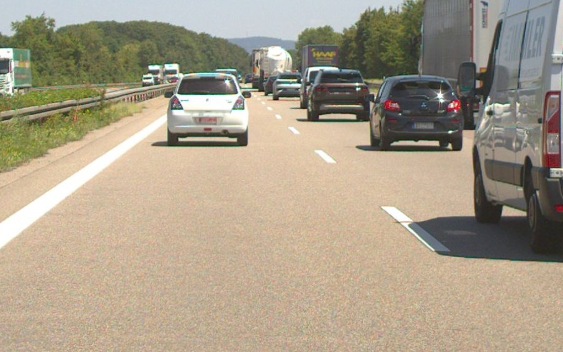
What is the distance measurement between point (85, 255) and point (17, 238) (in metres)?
1.92

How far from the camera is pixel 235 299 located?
13.8 m

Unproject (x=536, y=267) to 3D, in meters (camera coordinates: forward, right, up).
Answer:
(16.21, 1.93, -0.69)

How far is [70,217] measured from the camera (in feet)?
69.6

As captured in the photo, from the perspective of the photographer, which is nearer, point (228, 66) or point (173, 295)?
point (173, 295)

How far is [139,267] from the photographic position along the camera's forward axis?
52.1 feet

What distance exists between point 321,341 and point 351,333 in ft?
1.37

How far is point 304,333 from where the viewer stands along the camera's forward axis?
12093 millimetres

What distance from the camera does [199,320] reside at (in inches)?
501

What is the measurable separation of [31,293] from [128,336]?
232 cm

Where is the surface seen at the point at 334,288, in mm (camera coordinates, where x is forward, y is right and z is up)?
(14502, 360, -759)

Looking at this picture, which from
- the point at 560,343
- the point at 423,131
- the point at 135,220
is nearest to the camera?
the point at 560,343

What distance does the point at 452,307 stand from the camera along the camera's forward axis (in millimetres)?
13595

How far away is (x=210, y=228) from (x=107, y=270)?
3887mm

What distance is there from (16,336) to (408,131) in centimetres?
2898

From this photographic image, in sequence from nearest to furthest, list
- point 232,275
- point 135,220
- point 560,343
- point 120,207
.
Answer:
point 560,343
point 232,275
point 135,220
point 120,207

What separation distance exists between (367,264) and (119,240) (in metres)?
3.04

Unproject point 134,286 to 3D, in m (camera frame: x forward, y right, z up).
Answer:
(14.58, -1.01, -0.75)

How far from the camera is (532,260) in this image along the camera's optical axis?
16683 mm

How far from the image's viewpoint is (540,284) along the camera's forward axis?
49.1ft

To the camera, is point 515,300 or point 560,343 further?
point 515,300

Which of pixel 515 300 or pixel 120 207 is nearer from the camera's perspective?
pixel 515 300

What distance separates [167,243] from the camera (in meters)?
17.9
